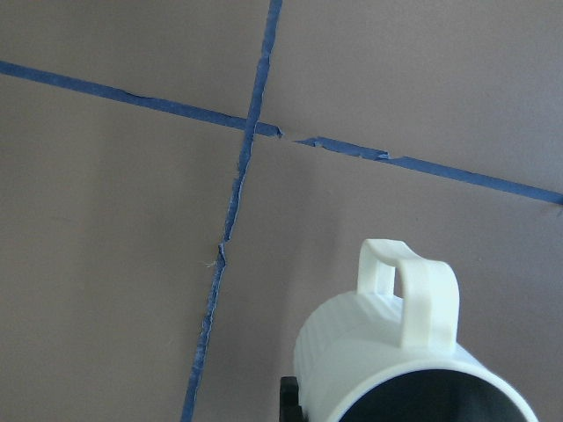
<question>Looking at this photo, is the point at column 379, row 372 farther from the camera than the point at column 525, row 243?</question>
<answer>no</answer>
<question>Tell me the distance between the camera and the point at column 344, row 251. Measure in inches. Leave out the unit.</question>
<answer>15</answer>
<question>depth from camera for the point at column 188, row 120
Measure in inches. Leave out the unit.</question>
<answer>14</answer>
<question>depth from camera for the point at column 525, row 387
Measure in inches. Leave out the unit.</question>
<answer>16</answer>
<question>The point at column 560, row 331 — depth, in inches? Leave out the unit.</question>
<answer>15</answer>
